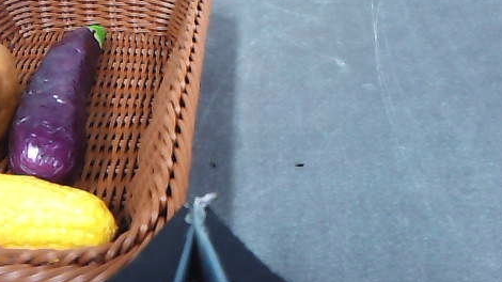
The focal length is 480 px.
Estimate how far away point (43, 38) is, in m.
0.391
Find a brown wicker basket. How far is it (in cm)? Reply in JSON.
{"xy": [151, 1], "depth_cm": 38.3}
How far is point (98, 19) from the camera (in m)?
0.395
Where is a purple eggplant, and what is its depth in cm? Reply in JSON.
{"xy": [48, 123], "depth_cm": 24.3}
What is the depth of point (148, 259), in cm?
9.6
